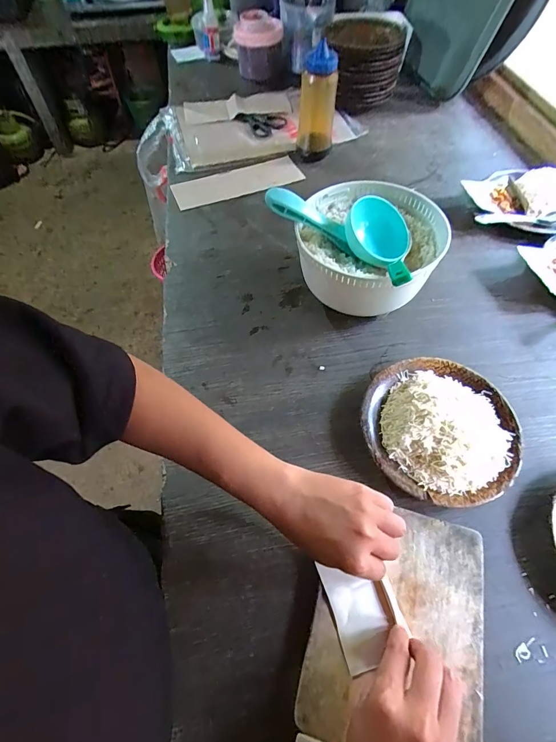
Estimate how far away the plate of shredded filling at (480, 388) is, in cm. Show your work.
Edge pixels: (362, 432), (522, 432)
Physical span ~ 19.5 cm
Apparent span = 522 - 362 = 160 px
Focal length ~ 360 px
Distance from the camera = focal length * physical span / apparent span = 360 * 19.5 / 160 = 43.9 cm
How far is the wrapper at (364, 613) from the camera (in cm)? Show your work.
Edge pixels: (316, 562), (352, 678)
Physical span ~ 11.9 cm
Apparent span = sqrt((352 - 316)**2 + (678 - 562)**2) = 121 px
Distance from the camera = focal length * physical span / apparent span = 360 * 11.9 / 121 = 35.4 cm
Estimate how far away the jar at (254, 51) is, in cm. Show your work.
Edge pixels: (258, 9), (258, 83)
Physical span ~ 19.5 cm
Apparent span = 83 - 9 = 74 px
Distance from the camera = focal length * physical span / apparent span = 360 * 19.5 / 74 = 94.9 cm
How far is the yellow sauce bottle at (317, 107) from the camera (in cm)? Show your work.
Edge pixels: (323, 38), (314, 161)
Physical span ~ 24.5 cm
Apparent span = sqrt((323 - 314)**2 + (161 - 38)**2) = 123 px
Distance from the camera = focal length * physical span / apparent span = 360 * 24.5 / 123 = 71.7 cm
